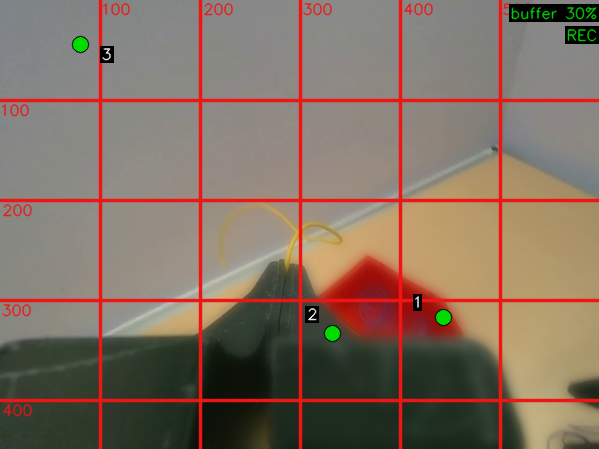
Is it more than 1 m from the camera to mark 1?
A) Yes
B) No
B
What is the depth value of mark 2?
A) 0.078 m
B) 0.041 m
A
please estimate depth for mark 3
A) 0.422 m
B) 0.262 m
A
